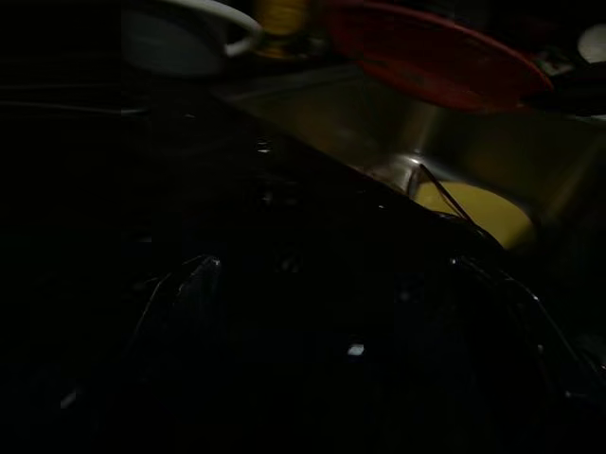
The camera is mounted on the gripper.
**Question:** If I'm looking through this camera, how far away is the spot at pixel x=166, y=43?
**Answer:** roughly 366 millimetres

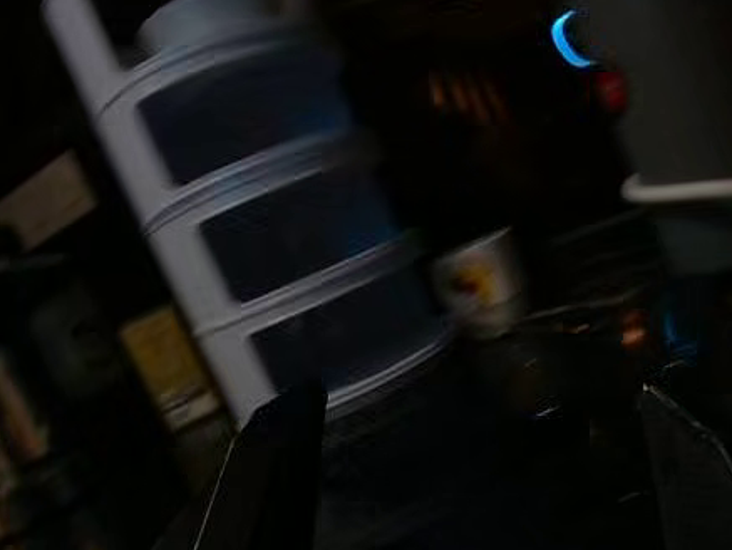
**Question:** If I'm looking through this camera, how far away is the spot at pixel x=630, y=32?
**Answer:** roughly 458 millimetres

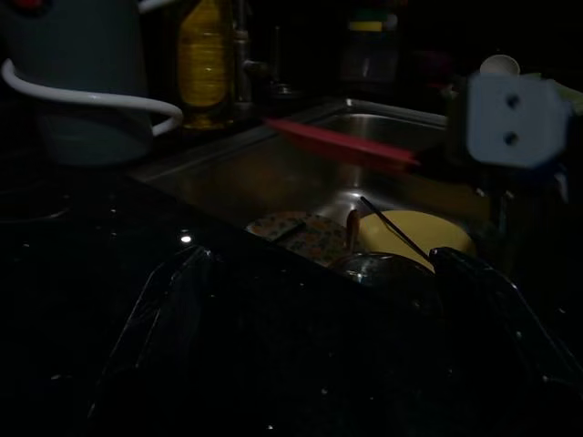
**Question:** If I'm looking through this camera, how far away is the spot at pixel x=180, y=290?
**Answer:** roughly 84 millimetres

